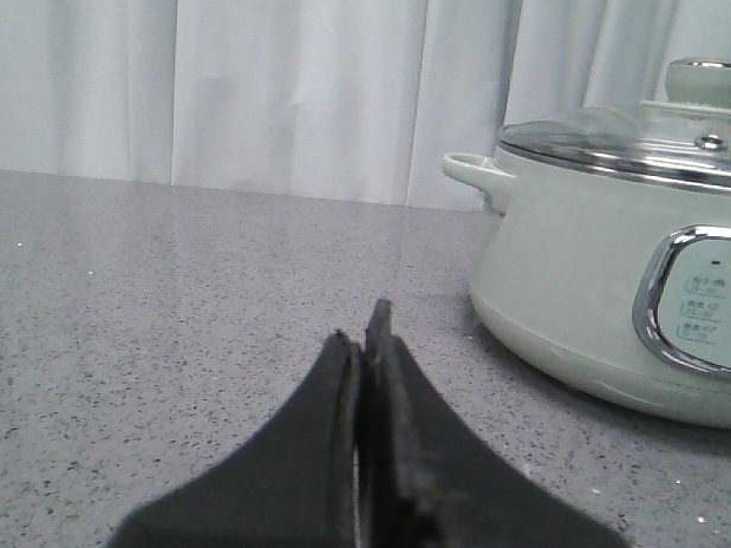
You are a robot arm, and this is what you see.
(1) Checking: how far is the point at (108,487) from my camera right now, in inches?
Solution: about 10 in
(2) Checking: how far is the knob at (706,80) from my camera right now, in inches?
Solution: about 13 in
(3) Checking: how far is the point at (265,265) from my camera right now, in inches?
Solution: about 20 in
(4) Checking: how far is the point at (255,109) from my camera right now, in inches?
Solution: about 29 in
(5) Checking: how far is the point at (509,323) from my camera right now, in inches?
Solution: about 14 in
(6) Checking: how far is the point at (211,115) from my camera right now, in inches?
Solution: about 29 in
